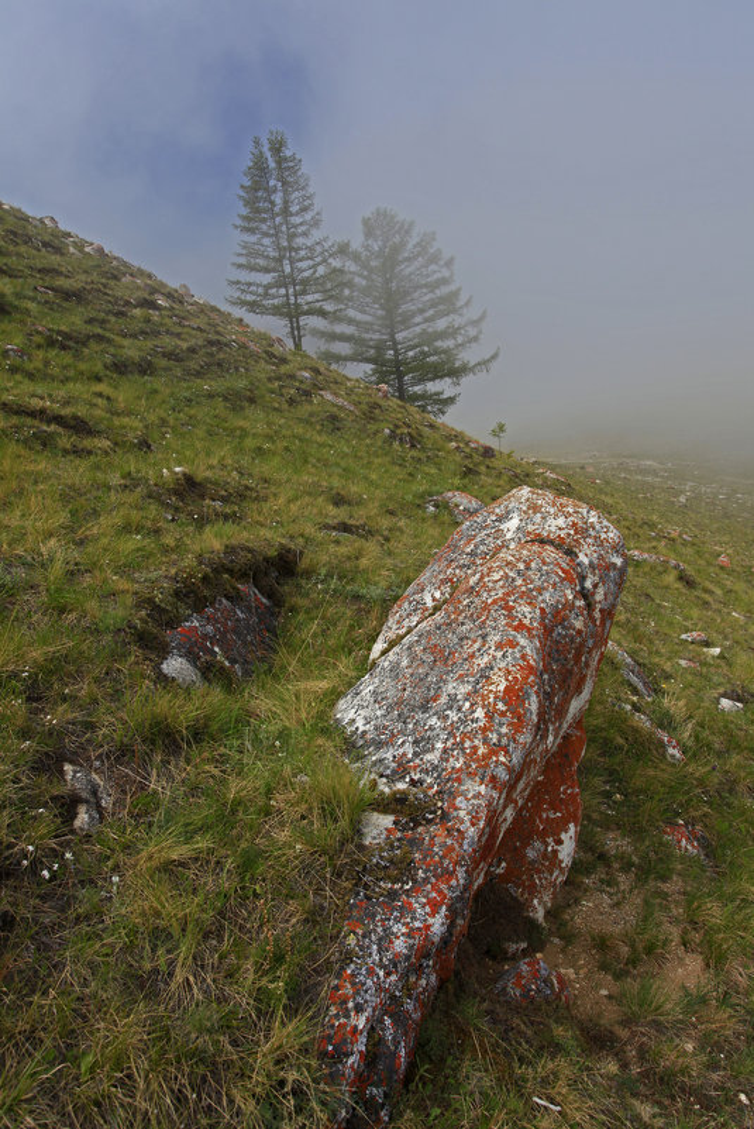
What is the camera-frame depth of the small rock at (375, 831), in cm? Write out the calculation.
Edge pixels: (360, 826), (393, 826)
True span across the view ≈ 20.6 cm
Span in the image = 393 - 360 = 33 px
Focal length ≈ 480 px
Distance = focal length × true span / span in the image = 480 × 20.6 / 33 = 299.6 cm
